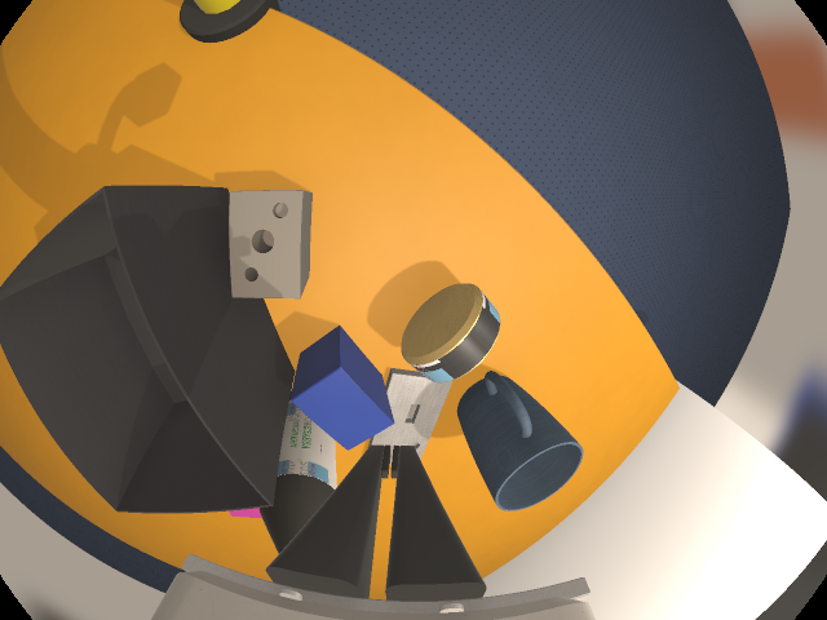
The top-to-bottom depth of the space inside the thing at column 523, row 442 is 12 centimeters.
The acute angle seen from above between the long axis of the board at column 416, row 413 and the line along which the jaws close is 74 degrees.
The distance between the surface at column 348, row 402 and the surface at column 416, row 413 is 13 centimeters.
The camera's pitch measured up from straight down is 24 degrees.
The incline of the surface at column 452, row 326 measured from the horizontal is 89 degrees.
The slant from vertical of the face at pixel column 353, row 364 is 0 degrees.
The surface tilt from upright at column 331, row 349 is 0 degrees.
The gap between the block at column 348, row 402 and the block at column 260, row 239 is 5 centimeters.
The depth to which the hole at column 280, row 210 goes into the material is 1 centimeter.
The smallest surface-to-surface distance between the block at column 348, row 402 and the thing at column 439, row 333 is 3 centimeters.
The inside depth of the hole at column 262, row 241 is 3 centimeters.
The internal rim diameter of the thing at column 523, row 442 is 9 centimeters.
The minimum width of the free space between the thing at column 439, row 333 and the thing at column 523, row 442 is 4 centimeters.
